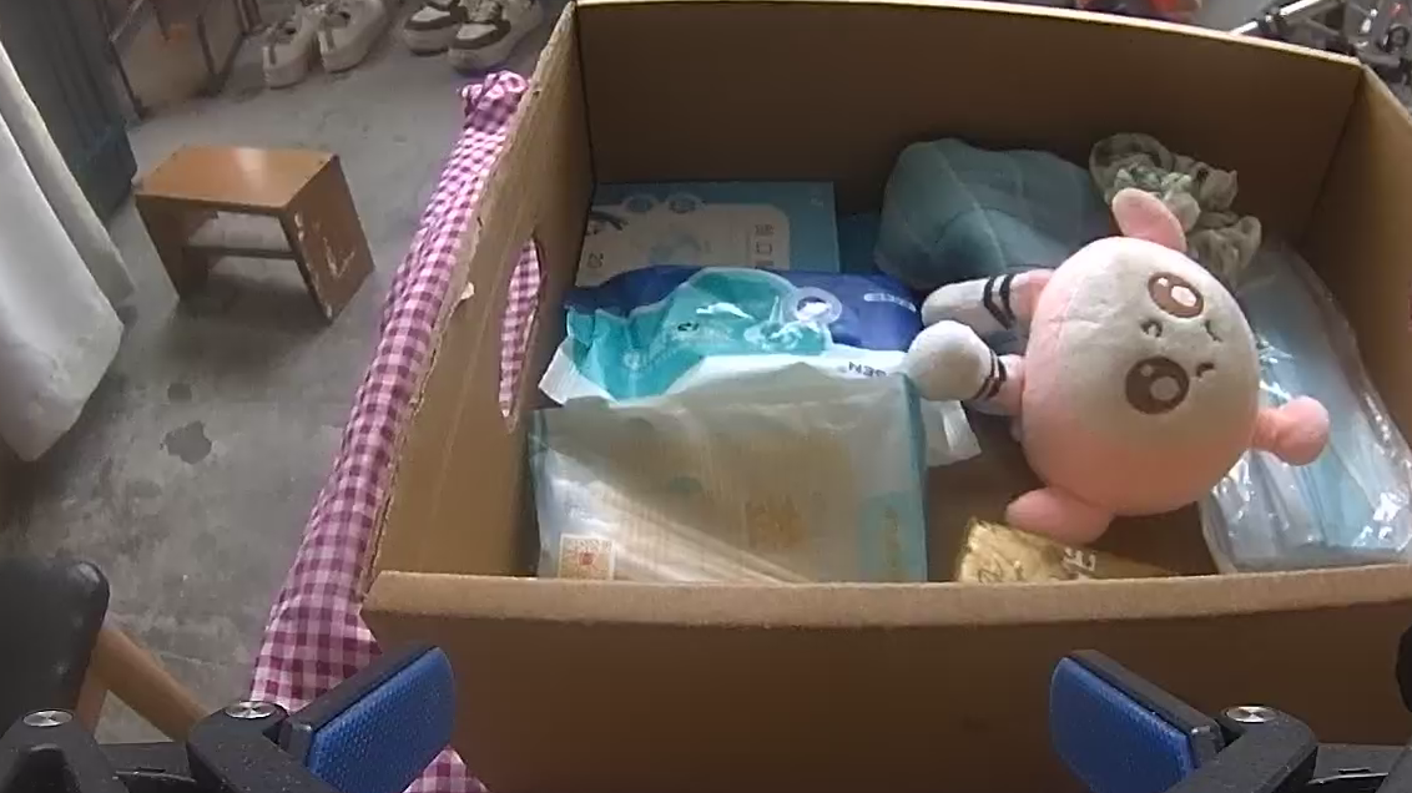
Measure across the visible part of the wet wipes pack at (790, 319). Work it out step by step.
Actual size ≈ 13.0 cm
Edge pixels: (562, 341), (918, 307)
Apparent size = sqrt((918 - 562)^2 + (341 - 307)^2) = 358 px
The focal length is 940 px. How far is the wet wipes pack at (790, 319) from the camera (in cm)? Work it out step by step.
Depth = focal length * actual size / apparent size = 940 * 13.0 / 358 = 34.1 cm
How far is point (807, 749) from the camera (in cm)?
21.5
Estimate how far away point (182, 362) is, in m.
1.062
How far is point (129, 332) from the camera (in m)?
1.106
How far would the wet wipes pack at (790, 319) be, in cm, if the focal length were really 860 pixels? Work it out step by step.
Depth = focal length * actual size / apparent size = 860 * 13.0 / 358 = 31.2 cm
